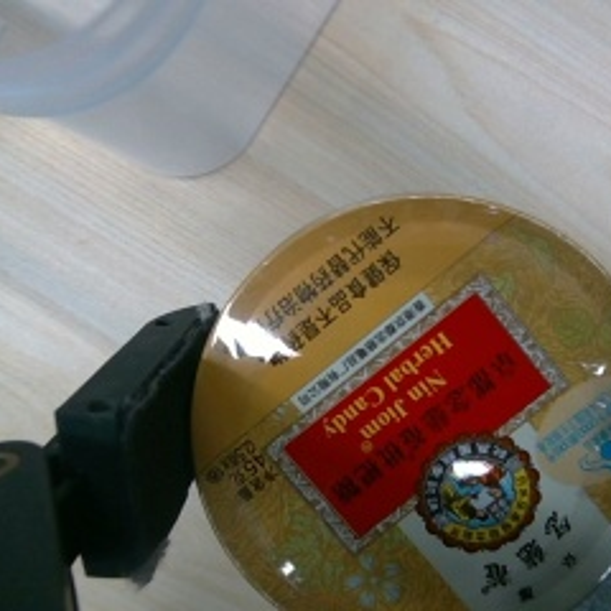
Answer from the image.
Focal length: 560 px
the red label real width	12 millimetres
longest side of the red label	31 millimetres
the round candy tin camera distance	69 millimetres
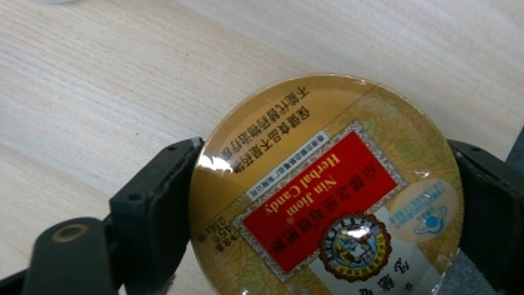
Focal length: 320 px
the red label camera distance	69 millimetres
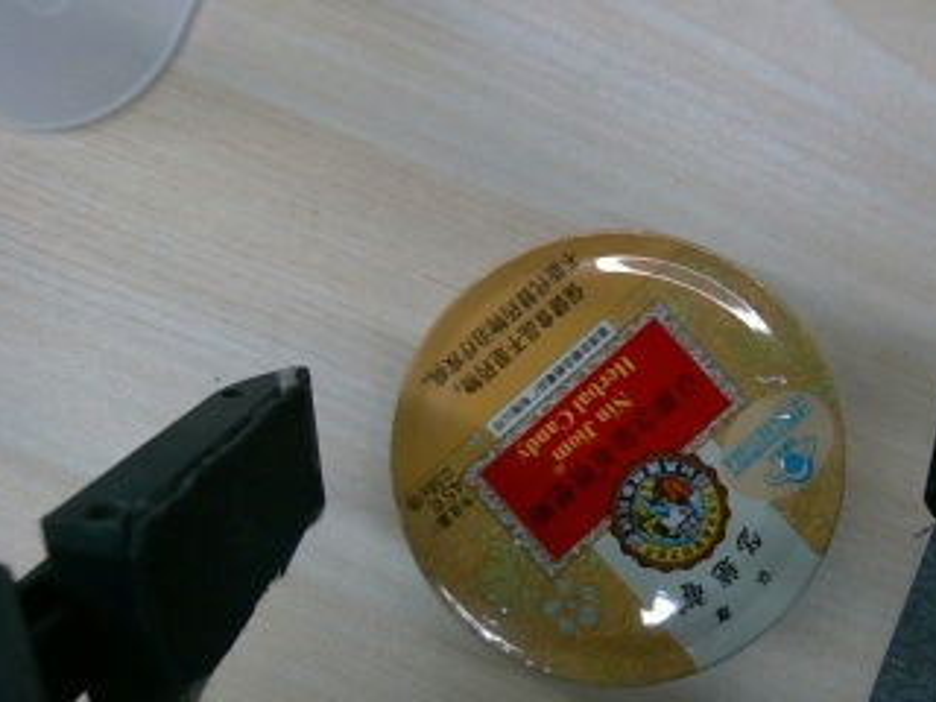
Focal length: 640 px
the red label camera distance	98 millimetres
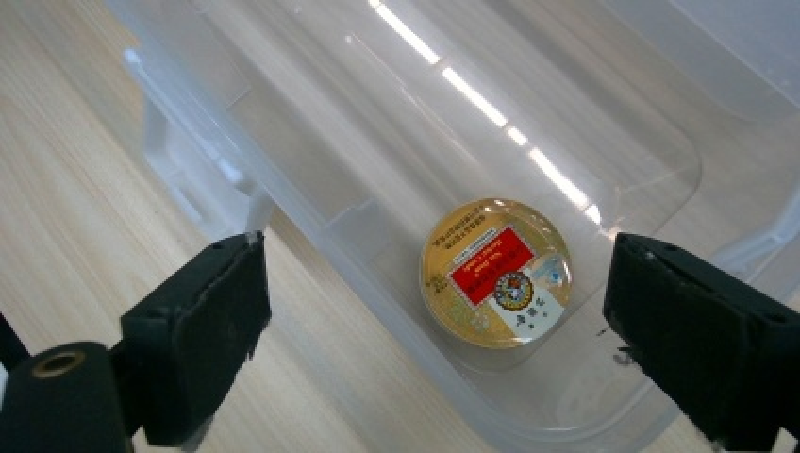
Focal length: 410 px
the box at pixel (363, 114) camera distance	233 millimetres
